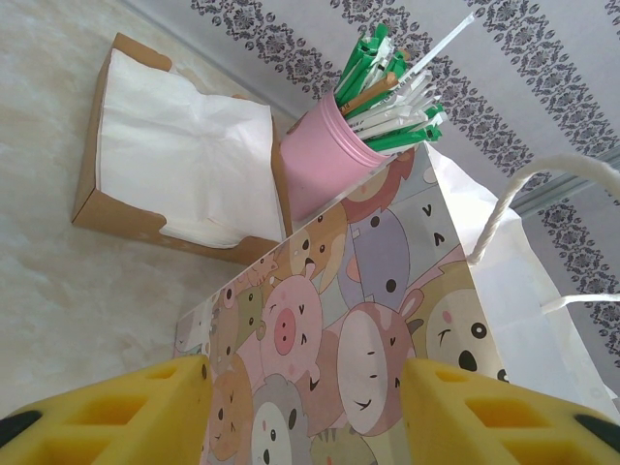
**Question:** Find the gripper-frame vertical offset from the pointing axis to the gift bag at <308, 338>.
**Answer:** down: 64 mm

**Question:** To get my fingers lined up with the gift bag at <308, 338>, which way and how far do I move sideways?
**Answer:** right: 1 mm

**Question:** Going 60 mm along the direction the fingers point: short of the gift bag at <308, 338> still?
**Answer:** yep

